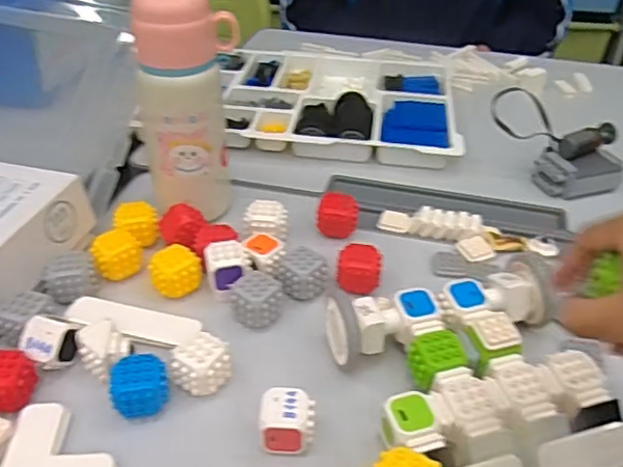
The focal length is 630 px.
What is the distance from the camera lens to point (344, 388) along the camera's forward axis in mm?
452

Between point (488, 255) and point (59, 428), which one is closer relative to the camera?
point (59, 428)

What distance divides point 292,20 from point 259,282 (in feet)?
2.962

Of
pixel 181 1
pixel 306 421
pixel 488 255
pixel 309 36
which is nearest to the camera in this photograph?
pixel 306 421

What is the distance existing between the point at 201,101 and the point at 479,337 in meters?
0.294

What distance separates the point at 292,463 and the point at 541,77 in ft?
2.161

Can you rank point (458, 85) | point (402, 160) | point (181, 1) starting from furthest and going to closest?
1. point (458, 85)
2. point (402, 160)
3. point (181, 1)

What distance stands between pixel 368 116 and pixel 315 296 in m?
0.295

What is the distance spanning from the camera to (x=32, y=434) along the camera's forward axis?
1.309 feet

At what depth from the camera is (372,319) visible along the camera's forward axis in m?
0.445

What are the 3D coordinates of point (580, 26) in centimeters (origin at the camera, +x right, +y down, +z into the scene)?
(93.2, -71.7, 216.5)

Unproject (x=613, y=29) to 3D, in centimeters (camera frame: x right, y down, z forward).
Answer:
(102.7, -69.5, 213.1)

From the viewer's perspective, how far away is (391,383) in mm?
457

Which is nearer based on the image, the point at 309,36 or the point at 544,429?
the point at 544,429

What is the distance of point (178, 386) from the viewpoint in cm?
43.9

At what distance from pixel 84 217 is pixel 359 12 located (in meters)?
0.822

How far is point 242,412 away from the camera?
42.8 centimetres

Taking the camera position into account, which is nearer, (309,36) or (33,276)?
(33,276)

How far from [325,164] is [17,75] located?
14.74 inches

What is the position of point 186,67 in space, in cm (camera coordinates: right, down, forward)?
(-10.2, -13.5, 51.0)

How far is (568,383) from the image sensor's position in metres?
0.414

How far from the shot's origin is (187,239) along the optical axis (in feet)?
1.776

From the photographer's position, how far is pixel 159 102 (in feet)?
1.700
